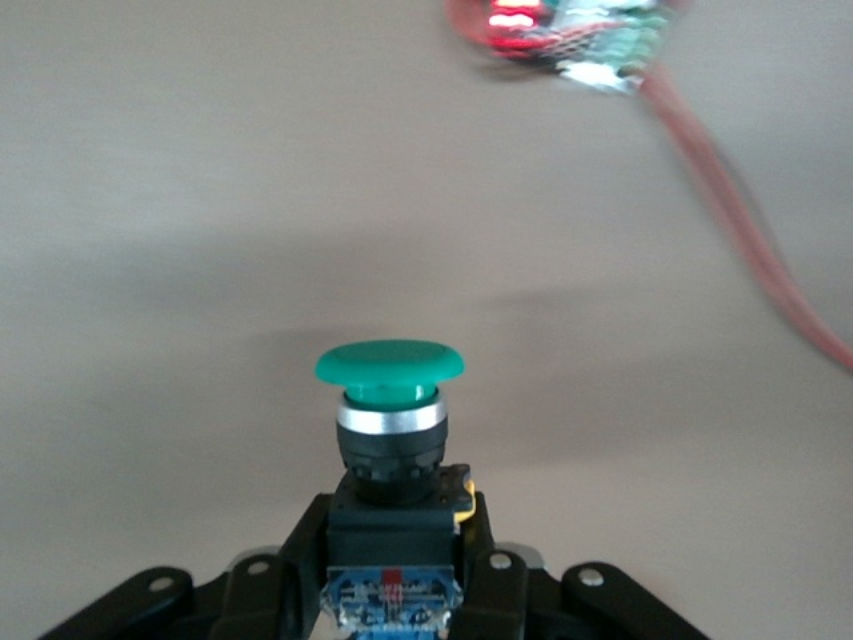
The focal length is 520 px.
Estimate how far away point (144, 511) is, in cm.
24.4
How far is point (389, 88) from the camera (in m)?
0.193
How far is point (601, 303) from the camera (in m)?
0.214
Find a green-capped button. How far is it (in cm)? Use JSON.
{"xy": [387, 374], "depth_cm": 12.5}
